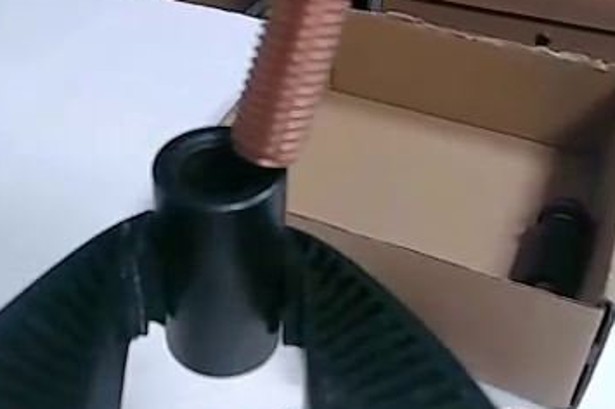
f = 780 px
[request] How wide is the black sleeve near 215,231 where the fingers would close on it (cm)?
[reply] ~1.9 centimeters
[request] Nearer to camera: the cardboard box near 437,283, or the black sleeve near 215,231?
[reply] the black sleeve
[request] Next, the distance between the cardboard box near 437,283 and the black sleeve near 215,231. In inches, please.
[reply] ~6.7 inches
